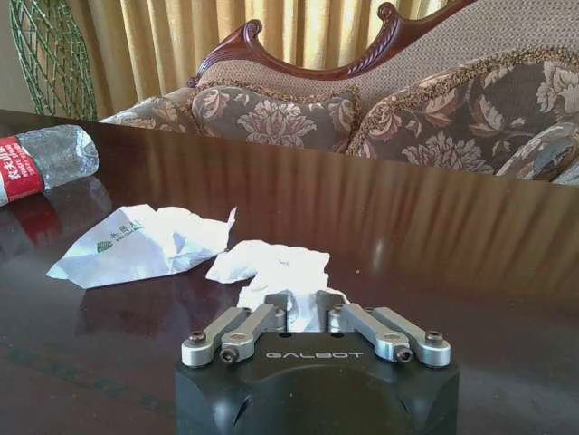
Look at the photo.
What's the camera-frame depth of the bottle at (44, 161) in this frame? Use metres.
About 0.353 metres.
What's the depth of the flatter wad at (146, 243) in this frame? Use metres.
About 0.251 metres.
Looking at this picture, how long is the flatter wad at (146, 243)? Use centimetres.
I'd say 13.0 centimetres.
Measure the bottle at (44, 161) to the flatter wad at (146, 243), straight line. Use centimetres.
Around 19.1 centimetres, point to point.
